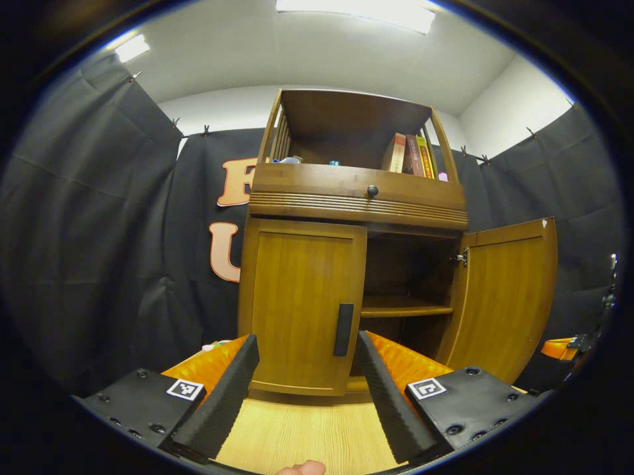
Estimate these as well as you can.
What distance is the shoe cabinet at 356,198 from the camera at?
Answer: ~0.49 meters
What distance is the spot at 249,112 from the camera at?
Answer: ~1.63 meters
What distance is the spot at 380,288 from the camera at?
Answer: ~0.82 meters
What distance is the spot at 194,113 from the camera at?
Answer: ~1.59 meters
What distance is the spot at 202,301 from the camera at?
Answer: ~0.94 meters
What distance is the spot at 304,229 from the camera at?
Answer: ~0.48 meters
